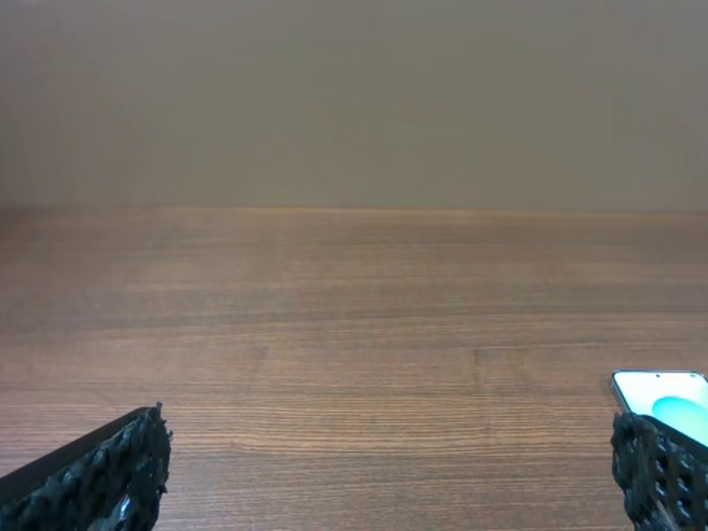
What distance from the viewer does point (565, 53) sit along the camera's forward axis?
52.6cm

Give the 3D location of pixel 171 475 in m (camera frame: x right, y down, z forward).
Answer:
(-0.108, 0.126, 0.296)

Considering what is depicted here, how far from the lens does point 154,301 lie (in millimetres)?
462

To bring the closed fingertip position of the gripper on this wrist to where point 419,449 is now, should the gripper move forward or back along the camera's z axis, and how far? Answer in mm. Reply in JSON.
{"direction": "forward", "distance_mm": 207}

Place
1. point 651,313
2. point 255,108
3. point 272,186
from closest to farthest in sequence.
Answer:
point 651,313 < point 255,108 < point 272,186

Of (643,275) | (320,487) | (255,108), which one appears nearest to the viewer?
(320,487)

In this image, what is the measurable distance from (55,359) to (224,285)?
0.149 m

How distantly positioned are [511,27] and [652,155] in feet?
0.818

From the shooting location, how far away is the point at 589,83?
0.539 m

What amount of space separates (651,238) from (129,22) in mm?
646

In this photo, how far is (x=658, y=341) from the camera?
37.9 centimetres

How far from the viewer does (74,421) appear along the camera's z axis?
0.338 meters

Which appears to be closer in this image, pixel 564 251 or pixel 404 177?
pixel 564 251

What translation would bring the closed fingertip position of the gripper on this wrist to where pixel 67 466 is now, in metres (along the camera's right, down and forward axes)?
(-0.050, -0.005, -0.022)

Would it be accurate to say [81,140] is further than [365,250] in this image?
Yes

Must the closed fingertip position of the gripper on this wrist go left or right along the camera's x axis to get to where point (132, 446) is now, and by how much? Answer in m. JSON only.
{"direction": "left", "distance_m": 0.047}

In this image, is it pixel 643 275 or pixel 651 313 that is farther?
pixel 643 275

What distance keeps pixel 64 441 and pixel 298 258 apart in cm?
26.6

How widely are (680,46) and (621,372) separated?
1.357 feet

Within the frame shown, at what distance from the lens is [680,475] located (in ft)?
0.235

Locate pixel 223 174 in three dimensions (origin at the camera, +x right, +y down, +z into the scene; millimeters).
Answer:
(-164, -116, 628)

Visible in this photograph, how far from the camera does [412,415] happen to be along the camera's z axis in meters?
0.326

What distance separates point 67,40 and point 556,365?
2.011ft

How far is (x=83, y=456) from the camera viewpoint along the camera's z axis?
0.250ft

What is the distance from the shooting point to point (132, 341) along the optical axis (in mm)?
411

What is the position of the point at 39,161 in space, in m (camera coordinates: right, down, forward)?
(-0.393, -0.131, 0.636)

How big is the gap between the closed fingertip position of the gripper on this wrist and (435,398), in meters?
0.257
